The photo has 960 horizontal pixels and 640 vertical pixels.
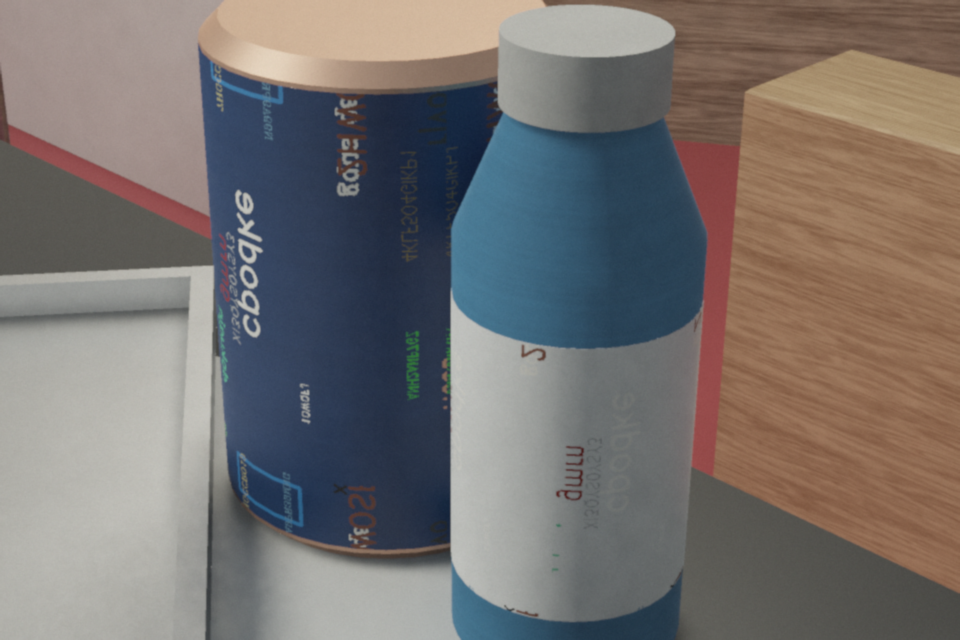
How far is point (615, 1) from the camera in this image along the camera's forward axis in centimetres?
292.4

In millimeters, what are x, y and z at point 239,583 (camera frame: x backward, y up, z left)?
(-349, -55, 50)

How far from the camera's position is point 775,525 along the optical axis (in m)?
0.370

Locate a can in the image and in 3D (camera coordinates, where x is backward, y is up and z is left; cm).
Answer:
(343, 254), at (-32.1, 1.3, 2.6)

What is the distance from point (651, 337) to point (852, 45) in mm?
2681

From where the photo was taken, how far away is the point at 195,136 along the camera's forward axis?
263.2cm

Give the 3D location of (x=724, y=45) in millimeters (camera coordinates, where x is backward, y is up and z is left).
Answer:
(-2912, 476, -424)

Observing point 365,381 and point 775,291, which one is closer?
point 365,381

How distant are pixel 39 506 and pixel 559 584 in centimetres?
12.6

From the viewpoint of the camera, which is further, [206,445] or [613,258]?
[206,445]

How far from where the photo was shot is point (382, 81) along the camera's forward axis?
306 mm

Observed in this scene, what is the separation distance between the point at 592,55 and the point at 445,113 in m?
0.045

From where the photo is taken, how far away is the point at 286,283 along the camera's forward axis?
0.328 meters

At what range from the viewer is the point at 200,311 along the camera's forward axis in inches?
17.07

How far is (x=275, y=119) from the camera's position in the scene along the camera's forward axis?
314 millimetres

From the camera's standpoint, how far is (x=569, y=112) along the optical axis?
0.909 feet

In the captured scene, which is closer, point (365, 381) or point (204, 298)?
point (365, 381)

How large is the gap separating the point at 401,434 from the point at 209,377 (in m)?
0.081
